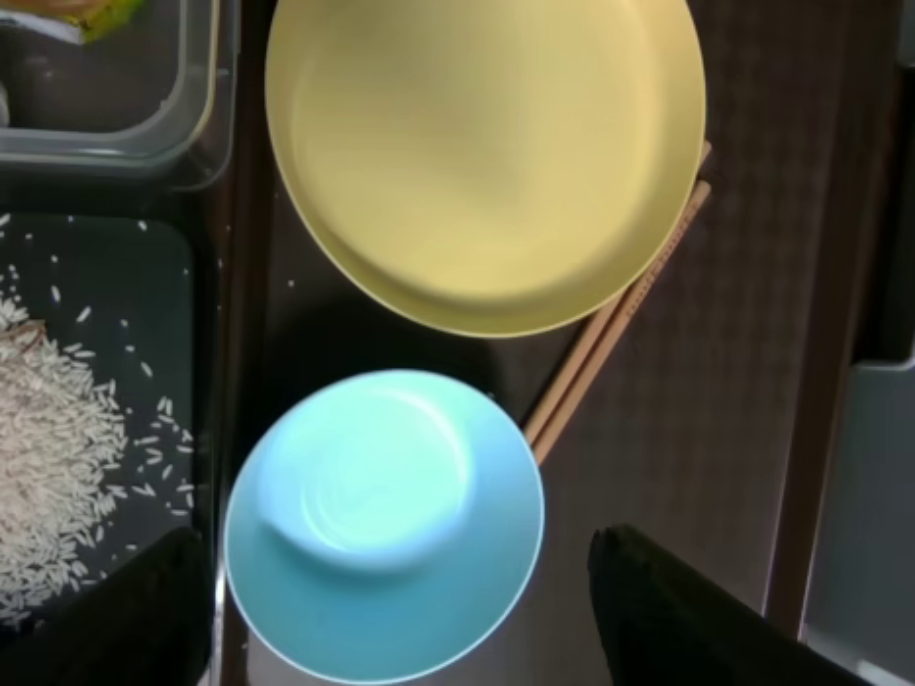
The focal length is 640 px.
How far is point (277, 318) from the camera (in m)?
0.257
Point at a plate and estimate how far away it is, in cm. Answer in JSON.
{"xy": [486, 147], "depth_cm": 26.9}
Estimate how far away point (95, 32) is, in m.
0.202
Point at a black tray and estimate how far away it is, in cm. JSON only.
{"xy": [167, 316], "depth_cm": 24.6}
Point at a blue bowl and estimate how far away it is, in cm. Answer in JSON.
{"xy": [383, 520], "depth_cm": 27.6}
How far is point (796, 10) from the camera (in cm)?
29.9
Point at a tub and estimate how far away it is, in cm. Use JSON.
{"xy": [206, 98], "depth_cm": 23.6}
